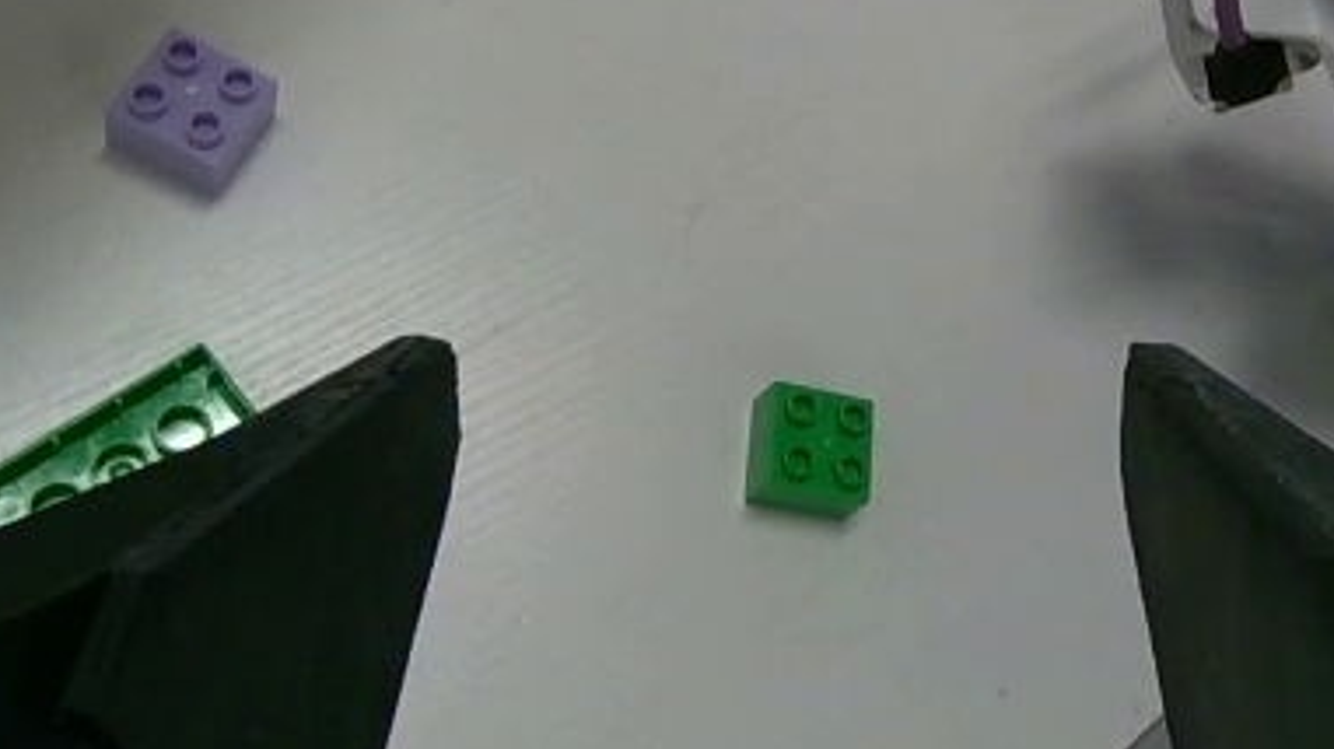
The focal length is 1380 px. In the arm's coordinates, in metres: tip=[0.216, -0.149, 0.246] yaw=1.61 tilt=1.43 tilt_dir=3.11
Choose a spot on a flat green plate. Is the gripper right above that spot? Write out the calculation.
Flat green plate: pixel (103, 439)
Where the gripper would land: (428, 725)
Gap right in the picture ≈ -0.088 m
Gap up in the picture ≈ 0.057 m
Picture right, in the arm's axes = (cos(yaw), sin(yaw)) = (cos(1.61), sin(1.61)) = (-0.039, 0.999)
Picture up, in the arm's axes = (-sin(yaw), cos(yaw)) = (-0.999, -0.039)
Move = gap right × picture right + gap up × picture up = -0.088 × (-0.039, 0.999) + 0.057 × (-0.999, -0.039) = (-0.054, -0.090) m
New position = tip + move = (0.216, -0.149) + (-0.054, -0.090) = (0.162, -0.239) m
Length of the move = √((-0.054)² + (-0.090)²) = 0.105 m
Lined up (within 0.02 m)? 0.105 ≥ 0.02, so no
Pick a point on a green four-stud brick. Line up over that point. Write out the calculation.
Green four-stud brick: pixel (817, 446)
Where the gripper would land: (428, 725)
Gap right in the picture ≈ 0.095 m
Gap up in the picture ≈ 0.080 m
Picture right, in the arm's axes = (cos(yaw), sin(yaw)) = (cos(1.61), sin(1.61)) = (-0.039, 0.999)
Picture up, in the arm's axes = (-sin(yaw), cos(yaw)) = (-0.999, -0.039)
Move = gap right × picture right + gap up × picture up = 0.095 × (-0.039, 0.999) + 0.080 × (-0.999, -0.039) = (-0.084, 0.092) m
New position = tip + move = (0.216, -0.149) + (-0.084, 0.092) = (0.132, -0.057) m
Length of the move = √((-0.084)² + 0.092²) = 0.125 m
Lined up before moving (within 0.02 m)? 0.125 ≥ 0.02, so no
